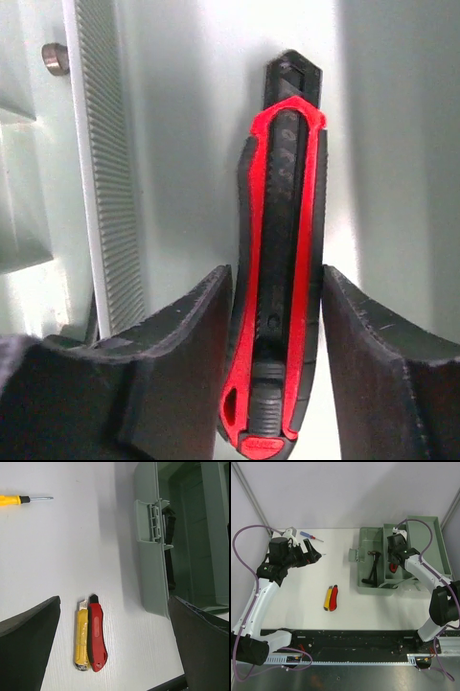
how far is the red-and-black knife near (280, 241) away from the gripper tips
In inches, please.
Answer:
Around 0.6 inches, I'd say.
